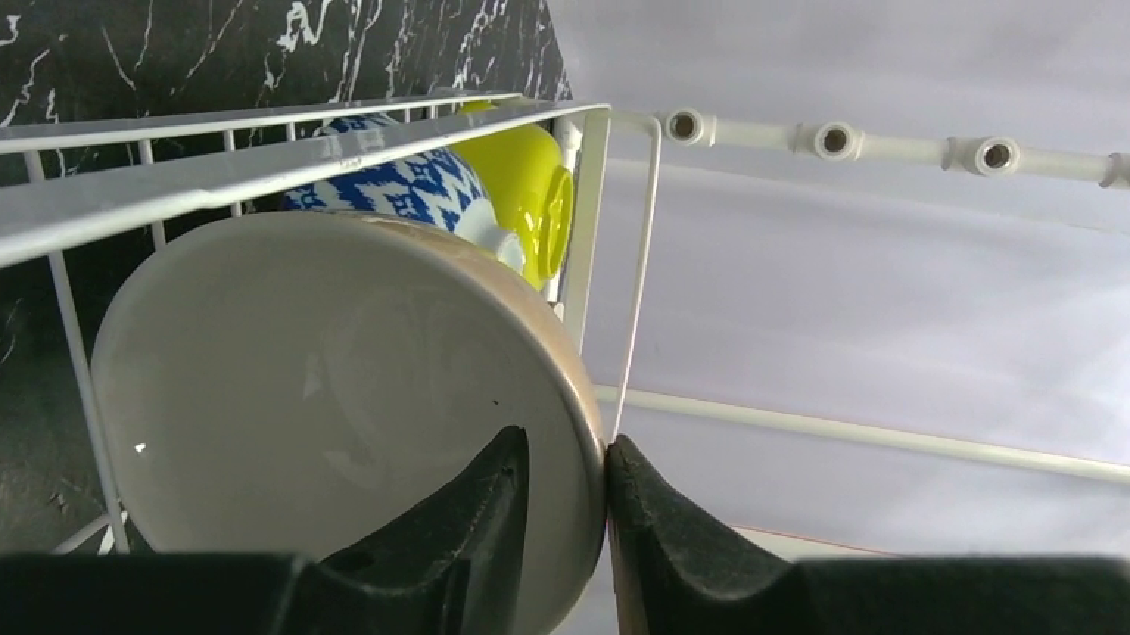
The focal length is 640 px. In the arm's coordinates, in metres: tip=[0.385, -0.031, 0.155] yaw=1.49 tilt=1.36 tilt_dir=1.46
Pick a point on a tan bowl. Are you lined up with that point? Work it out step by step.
Tan bowl: at (329, 397)
Where the gripper would land, going straight down: (265, 379)
Offset right in the picture ≈ 0.005 m
Offset up in the picture ≈ -0.010 m
Picture right, in the arm's axes = (cos(yaw), sin(yaw)) = (cos(1.49), sin(1.49)) = (0.081, 0.997)
Picture up, in the arm's axes = (-sin(yaw), cos(yaw)) = (-0.997, 0.081)
Move = offset right × picture right + offset up × picture up = 0.005 × (0.081, 0.997) + (-0.010) × (-0.997, 0.081) = (0.010, 0.004) m
Target = tip + move = (0.385, -0.031) + (0.010, 0.004) = (0.395, -0.027) m
Distance to move = √(0.010² + 0.004²) = 0.011 m
Lined up (within 0.02 m)? 0.011 < 0.02, so yes
